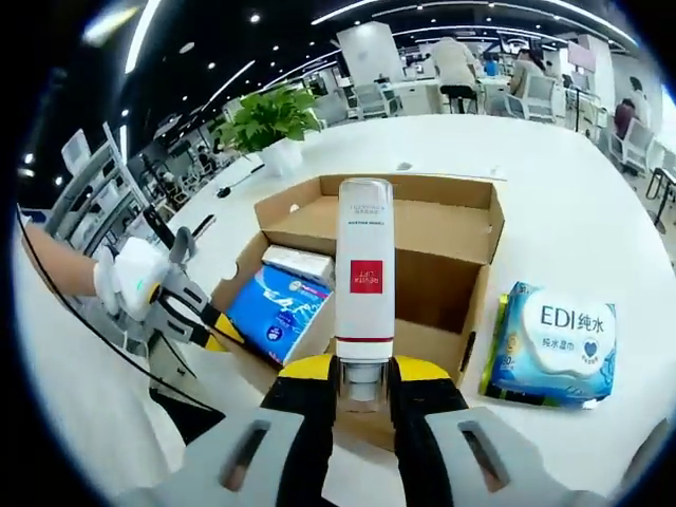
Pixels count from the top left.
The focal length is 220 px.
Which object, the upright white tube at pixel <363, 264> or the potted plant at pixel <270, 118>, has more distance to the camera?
the potted plant
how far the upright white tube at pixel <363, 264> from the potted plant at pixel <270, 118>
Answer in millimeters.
696 millimetres
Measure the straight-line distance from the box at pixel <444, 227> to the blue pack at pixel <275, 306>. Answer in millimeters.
209 millimetres
